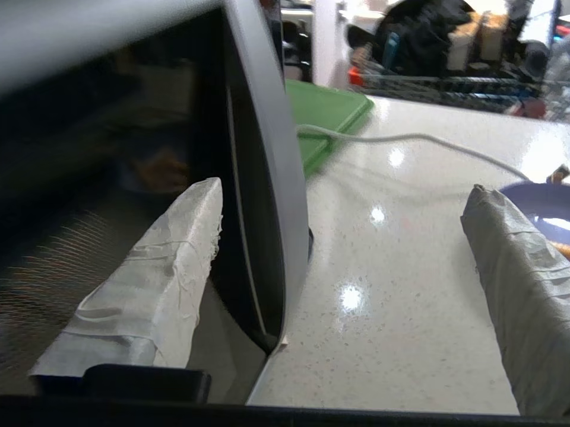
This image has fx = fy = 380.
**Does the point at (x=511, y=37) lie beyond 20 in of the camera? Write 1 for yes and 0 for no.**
1

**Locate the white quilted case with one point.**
I'd need a view that shows the white quilted case, and this one doesn't.

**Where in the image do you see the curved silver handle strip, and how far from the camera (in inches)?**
(x=289, y=203), 7.4 in

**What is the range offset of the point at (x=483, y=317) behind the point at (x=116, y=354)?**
10.7 in

